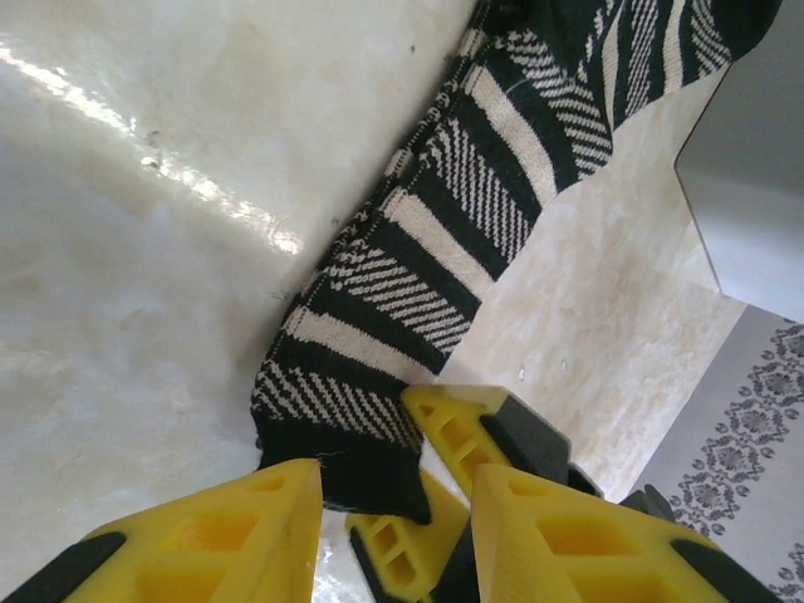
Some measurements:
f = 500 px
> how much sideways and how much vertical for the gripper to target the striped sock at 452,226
Shift it 1.9 cm to the right and 2.0 cm up.
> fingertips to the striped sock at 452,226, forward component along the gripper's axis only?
10.0 cm.
